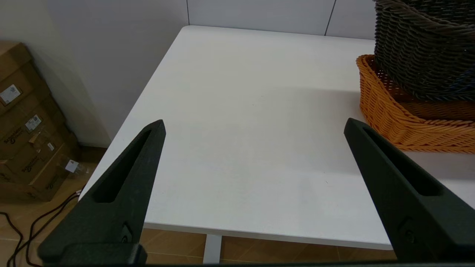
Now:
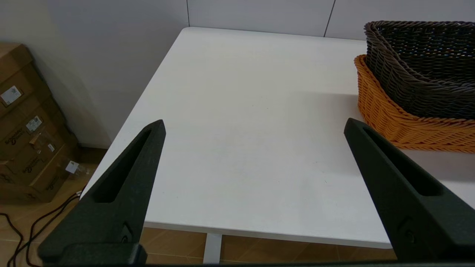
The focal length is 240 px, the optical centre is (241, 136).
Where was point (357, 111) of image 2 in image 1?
[359, 112]
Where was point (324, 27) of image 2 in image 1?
[324, 26]
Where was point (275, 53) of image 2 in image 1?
[276, 52]
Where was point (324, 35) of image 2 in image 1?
[325, 34]
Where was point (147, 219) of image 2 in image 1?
[146, 220]
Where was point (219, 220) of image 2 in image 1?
[219, 221]
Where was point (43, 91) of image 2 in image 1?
[43, 90]
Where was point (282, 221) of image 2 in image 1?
[283, 222]
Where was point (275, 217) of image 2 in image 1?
[276, 219]
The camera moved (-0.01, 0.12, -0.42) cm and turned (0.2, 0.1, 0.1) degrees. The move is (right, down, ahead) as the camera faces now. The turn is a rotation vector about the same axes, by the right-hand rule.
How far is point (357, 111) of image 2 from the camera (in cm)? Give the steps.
Match in image 1: (359, 112)
Lens distortion: small
With the camera's turn undone = (359, 112) rotated by (-0.2, -0.1, -0.1) degrees = (358, 113)
Disparity in y = 113 - 111 = 2 px, too small to triangulate
Depth by eye ≈ 46.5 cm
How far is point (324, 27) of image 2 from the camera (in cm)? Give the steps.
Match in image 1: (324, 26)
Lens distortion: small
With the camera's turn undone = (324, 26) rotated by (-0.2, -0.1, -0.1) degrees = (323, 27)
Disparity in x = 323 - 324 = -1 px, too small to triangulate
Depth by eye ≈ 68.9 cm
